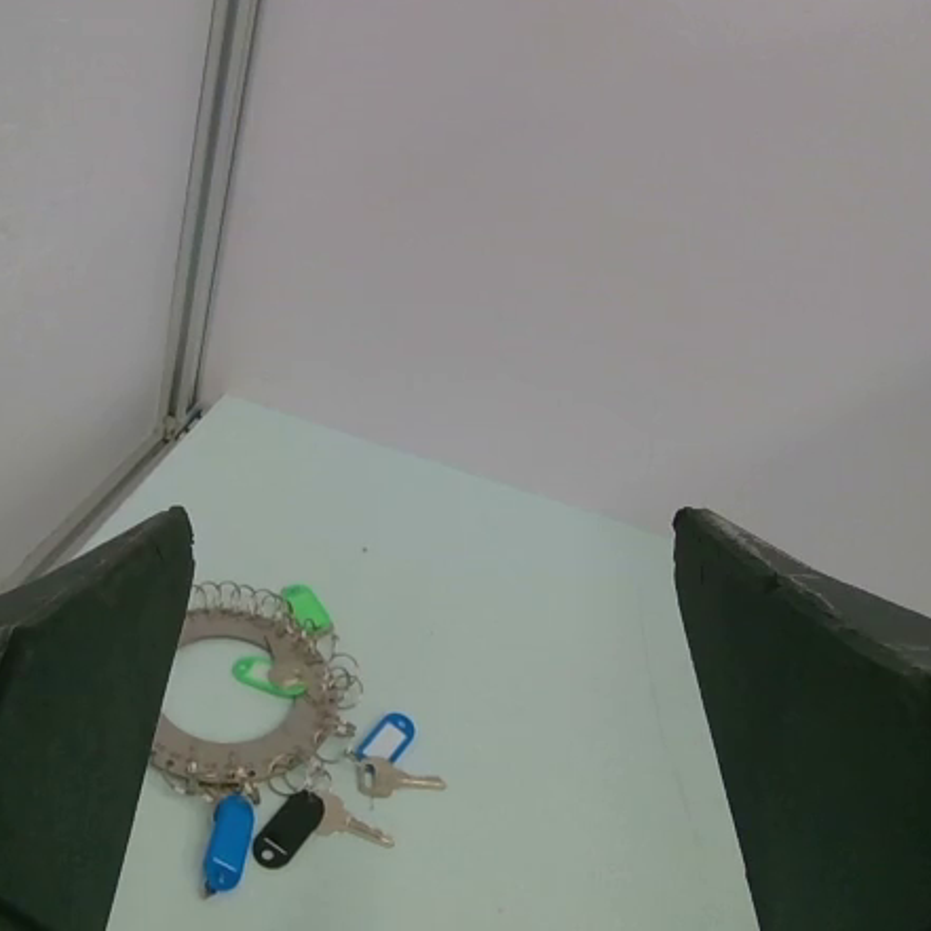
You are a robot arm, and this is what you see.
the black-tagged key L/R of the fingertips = left
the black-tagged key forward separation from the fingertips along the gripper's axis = 3.7 centimetres
